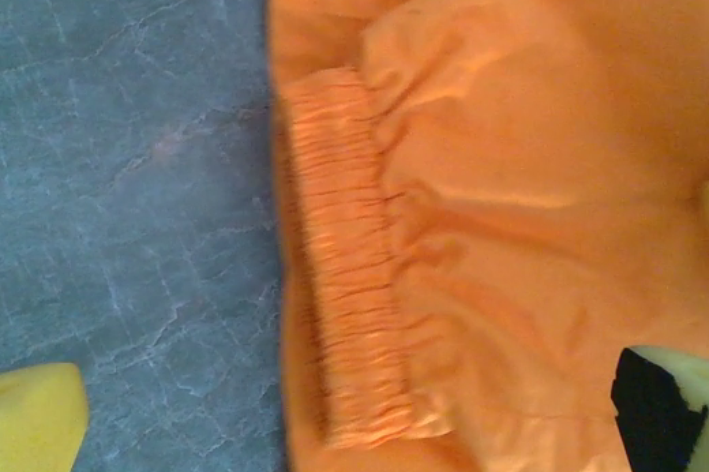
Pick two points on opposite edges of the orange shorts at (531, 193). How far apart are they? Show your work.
True span ≈ 20.7 cm
Edges: (280, 204), (701, 187)
Span in pixels = √((701 - 280)² + (204 - 187)²) = 421 px
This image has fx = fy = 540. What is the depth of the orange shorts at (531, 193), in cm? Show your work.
Distance from the camera = focal length × true span / span in pixels = 540 × 20.7 / 421 = 26.6 cm
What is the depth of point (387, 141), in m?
0.26
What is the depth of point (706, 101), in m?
0.25
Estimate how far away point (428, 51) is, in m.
0.26
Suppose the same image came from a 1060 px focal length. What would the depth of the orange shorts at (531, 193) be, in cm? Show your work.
Distance from the camera = focal length × true span / span in pixels = 1060 × 20.7 / 421 = 52.1 cm
